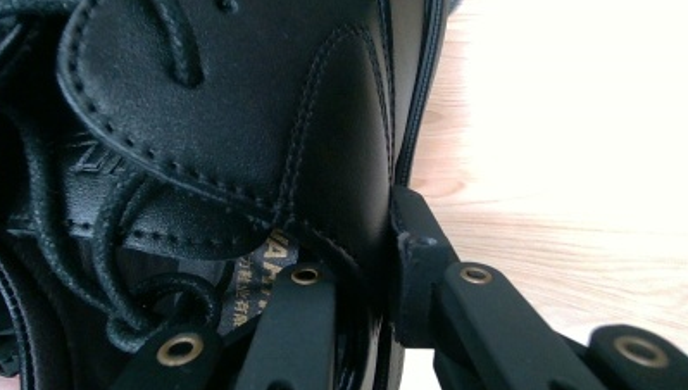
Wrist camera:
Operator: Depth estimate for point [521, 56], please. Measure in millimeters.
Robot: About 297 mm.
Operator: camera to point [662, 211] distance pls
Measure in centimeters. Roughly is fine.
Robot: About 27 cm.
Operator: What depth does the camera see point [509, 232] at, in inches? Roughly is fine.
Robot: About 12 in.
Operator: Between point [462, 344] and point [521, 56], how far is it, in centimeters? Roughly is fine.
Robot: About 30 cm.
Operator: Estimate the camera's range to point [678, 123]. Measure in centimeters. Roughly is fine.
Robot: About 26 cm.
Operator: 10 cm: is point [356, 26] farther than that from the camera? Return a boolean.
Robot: False
